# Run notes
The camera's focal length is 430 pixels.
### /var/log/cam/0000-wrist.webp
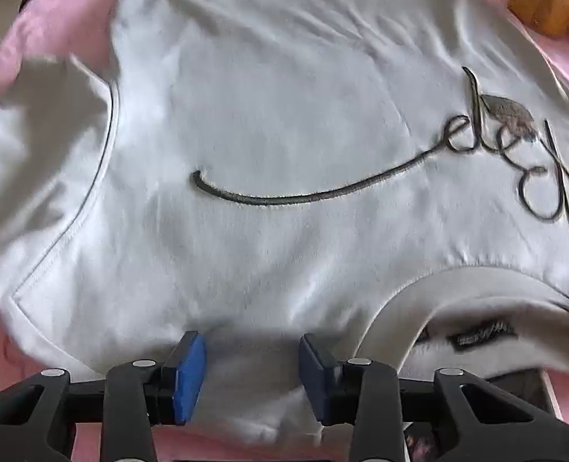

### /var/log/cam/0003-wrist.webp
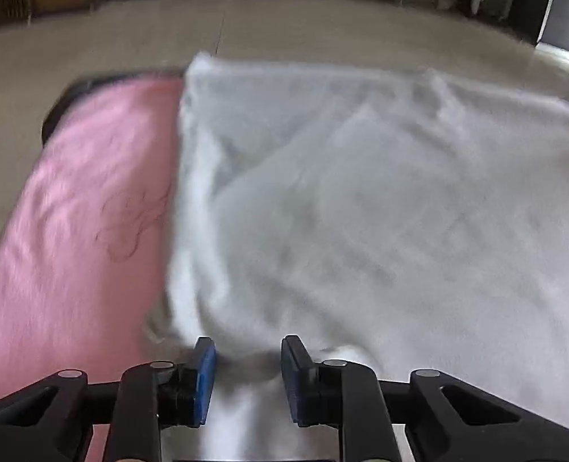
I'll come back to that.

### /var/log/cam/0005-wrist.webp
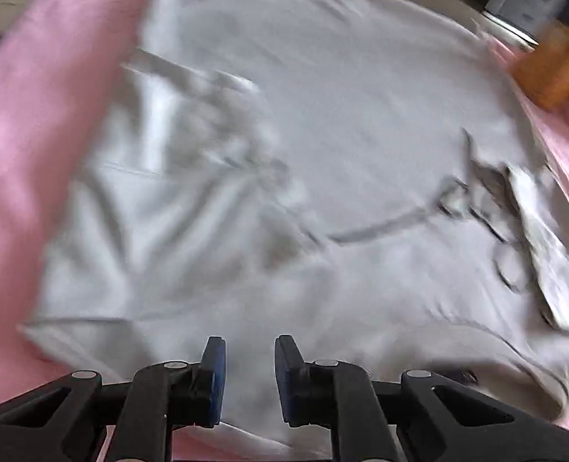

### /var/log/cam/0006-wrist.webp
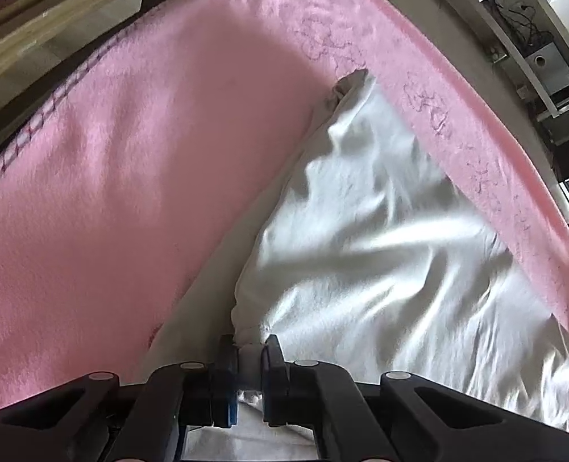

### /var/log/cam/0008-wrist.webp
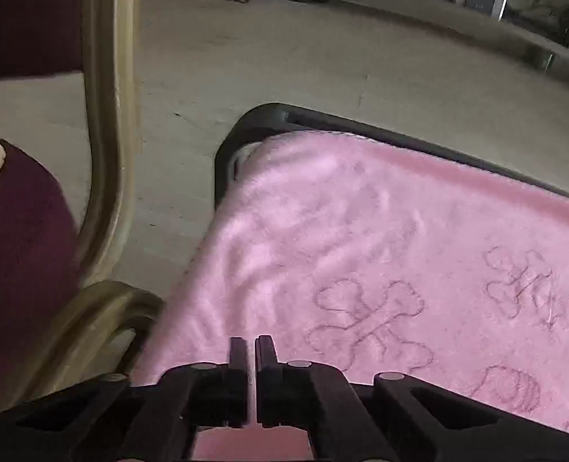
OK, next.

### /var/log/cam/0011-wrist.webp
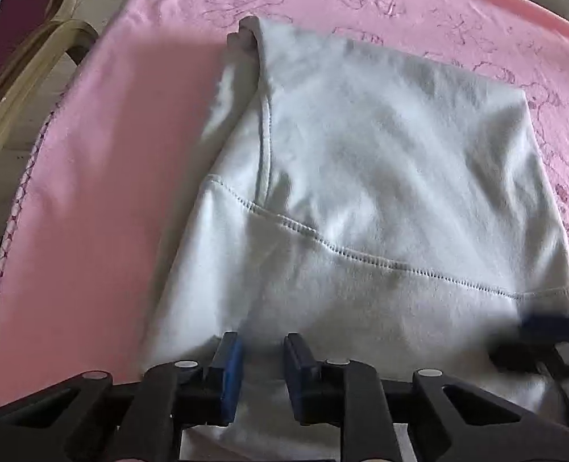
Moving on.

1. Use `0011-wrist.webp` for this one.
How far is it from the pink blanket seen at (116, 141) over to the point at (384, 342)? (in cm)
roughly 16.2cm
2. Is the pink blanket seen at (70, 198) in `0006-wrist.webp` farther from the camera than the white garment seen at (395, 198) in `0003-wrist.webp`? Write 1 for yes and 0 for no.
0
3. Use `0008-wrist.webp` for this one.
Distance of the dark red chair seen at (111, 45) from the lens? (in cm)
roughly 18.3cm
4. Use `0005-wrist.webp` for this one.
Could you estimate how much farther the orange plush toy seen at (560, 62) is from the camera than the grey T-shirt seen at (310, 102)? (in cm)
roughly 12.4cm
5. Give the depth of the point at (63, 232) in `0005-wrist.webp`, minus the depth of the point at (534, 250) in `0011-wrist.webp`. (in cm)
-3.8cm
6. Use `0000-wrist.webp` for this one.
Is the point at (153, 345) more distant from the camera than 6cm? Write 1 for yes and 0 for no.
1
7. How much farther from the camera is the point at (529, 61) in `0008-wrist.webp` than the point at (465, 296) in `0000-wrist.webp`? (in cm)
157.9cm
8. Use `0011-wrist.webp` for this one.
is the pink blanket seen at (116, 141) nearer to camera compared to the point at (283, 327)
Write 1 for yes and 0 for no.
0
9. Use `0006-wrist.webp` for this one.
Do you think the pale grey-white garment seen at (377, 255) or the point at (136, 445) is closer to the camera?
the point at (136, 445)
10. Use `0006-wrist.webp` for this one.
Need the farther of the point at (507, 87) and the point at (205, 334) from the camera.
the point at (507, 87)
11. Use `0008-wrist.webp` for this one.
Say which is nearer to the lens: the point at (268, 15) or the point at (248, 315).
the point at (248, 315)
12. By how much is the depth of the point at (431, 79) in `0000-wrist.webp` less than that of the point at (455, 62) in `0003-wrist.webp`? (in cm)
109.5cm
